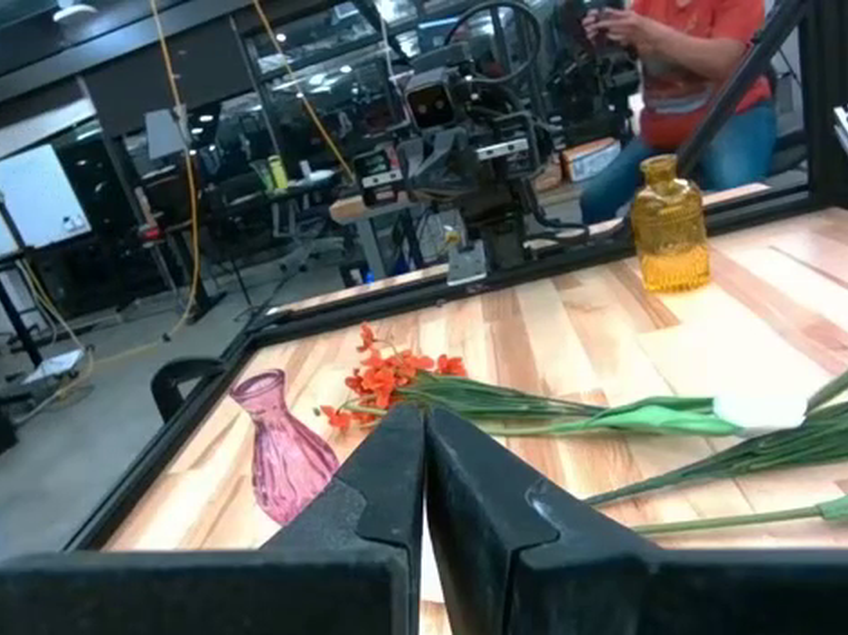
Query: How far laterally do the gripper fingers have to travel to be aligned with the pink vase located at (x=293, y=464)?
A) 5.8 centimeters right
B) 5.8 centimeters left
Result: B
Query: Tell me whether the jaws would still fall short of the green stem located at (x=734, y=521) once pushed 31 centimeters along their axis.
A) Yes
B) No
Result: B
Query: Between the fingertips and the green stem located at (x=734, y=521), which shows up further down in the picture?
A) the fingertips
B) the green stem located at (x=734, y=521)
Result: B
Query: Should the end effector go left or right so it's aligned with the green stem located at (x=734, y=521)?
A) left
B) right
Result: B
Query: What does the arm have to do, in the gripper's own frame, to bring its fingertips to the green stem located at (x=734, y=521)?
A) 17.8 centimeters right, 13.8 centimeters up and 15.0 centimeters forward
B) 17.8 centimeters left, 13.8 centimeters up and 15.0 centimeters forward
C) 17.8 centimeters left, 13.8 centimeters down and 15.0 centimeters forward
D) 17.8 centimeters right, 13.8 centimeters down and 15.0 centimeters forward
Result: D
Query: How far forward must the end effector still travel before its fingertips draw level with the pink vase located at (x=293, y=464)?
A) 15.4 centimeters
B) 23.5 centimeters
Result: B
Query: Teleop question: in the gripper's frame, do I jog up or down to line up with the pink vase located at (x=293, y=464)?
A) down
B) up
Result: A
